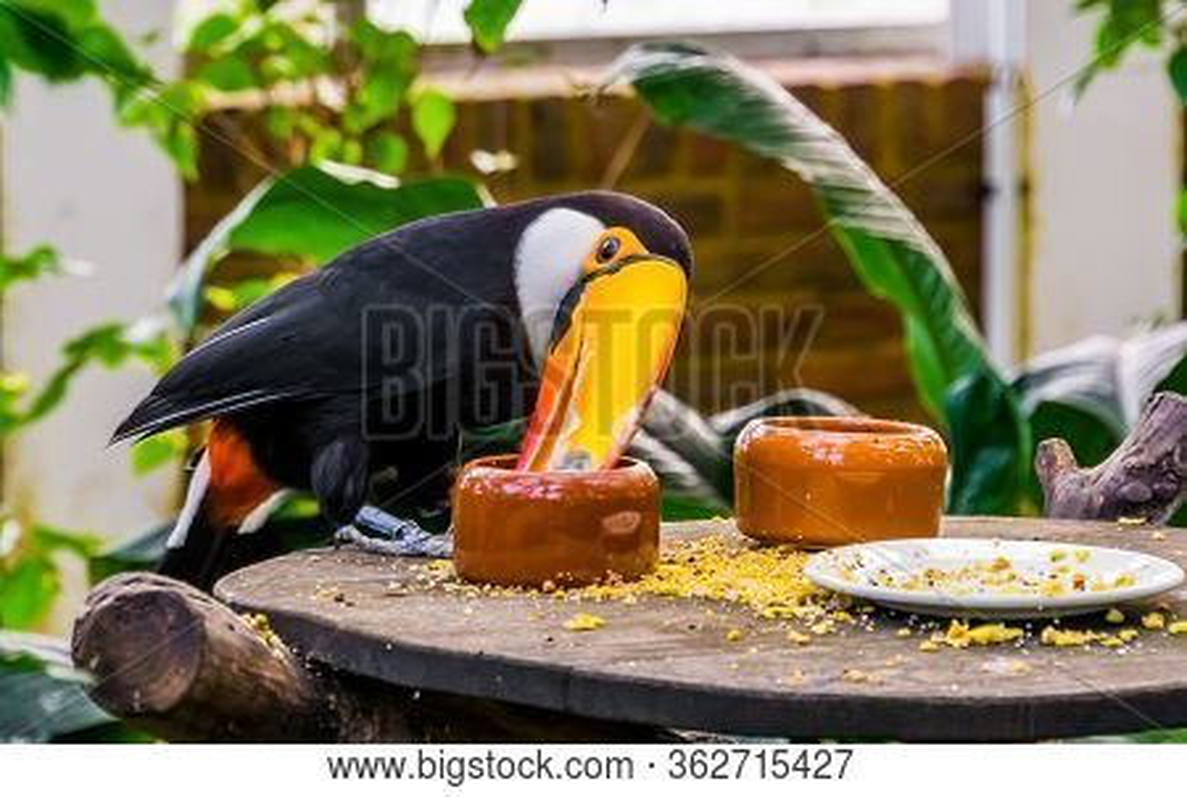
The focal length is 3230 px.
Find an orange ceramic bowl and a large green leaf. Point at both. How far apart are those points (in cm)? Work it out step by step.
Orange ceramic bowl: at (837, 481), depth ≈ 195.8 cm
Large green leaf: at (855, 230), depth ≈ 268.3 cm
Difference in the image plane ≈ 20.2 cm
Depth difference = 268.3 - 195.8 = 72.5 cm
Straight-line distance = √(difference in the image plane² + depth difference²) = √(20.2² + 72.5²) = 75.3 cm
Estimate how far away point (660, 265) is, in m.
1.910
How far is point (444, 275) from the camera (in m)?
2.006
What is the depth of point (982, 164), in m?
3.518
